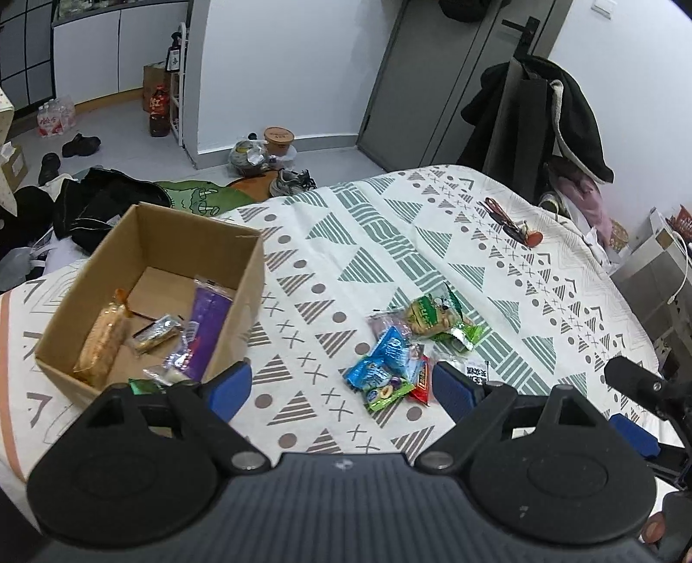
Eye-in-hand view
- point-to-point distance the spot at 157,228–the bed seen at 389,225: 34.1 cm
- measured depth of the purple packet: 28.3 cm
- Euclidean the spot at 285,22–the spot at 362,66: 49.5 cm
